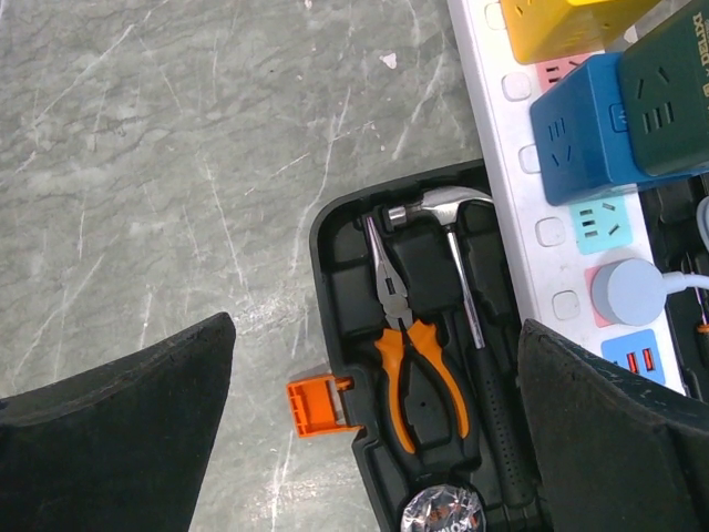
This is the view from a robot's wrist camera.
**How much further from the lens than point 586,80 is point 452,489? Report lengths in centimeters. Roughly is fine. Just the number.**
9

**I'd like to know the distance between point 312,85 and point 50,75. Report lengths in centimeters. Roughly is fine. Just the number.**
17

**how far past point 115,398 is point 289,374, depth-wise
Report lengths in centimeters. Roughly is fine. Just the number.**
24

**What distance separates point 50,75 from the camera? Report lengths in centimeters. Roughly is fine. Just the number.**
33

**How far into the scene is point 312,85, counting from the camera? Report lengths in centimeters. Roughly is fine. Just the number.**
33

